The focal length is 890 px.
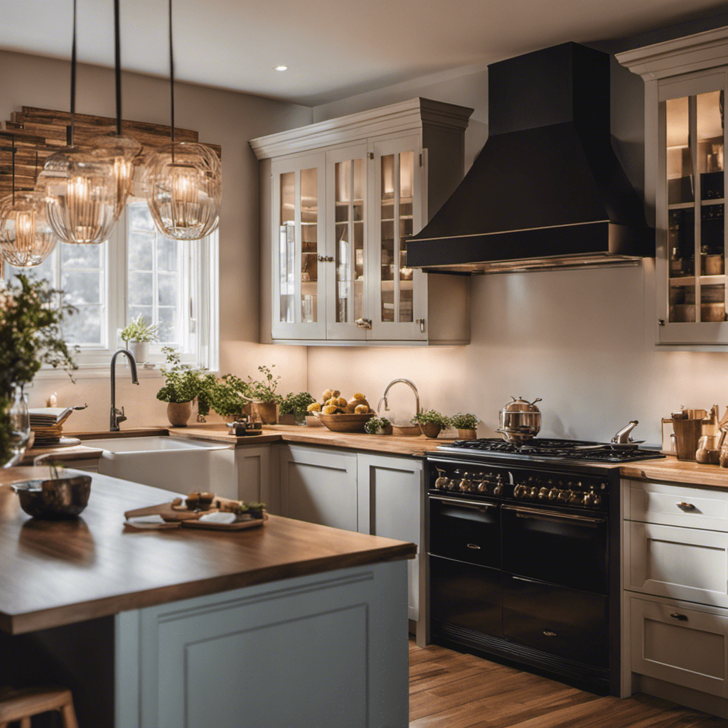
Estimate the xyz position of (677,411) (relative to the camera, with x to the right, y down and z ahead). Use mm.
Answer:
(1427, 215, 4078)

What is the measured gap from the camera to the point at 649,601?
354 cm

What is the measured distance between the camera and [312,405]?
17.5ft

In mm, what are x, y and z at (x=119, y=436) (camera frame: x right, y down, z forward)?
(-1383, 413, 5066)

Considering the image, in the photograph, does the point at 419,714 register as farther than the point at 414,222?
No

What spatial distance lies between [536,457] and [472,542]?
1.78 ft

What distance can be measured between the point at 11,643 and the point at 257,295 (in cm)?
351

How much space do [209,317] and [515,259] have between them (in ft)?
7.60

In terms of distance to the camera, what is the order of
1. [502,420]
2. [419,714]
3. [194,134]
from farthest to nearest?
1. [194,134]
2. [502,420]
3. [419,714]

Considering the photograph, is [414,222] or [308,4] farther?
[414,222]

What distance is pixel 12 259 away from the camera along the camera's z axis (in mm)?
3754

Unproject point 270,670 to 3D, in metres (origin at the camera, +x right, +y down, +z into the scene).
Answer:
(-0.23, 0.75, 2.17)

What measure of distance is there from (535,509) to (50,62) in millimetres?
3514

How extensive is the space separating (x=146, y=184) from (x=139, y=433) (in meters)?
2.75

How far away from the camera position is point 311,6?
4.04m

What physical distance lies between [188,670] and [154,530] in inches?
24.4

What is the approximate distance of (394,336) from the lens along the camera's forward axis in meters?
4.86

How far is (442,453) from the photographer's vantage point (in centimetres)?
421

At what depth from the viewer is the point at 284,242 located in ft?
18.3

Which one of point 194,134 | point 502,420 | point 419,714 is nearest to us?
point 419,714

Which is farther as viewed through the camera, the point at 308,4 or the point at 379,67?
the point at 379,67

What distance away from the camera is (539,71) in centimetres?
439

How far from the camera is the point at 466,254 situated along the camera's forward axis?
166 inches
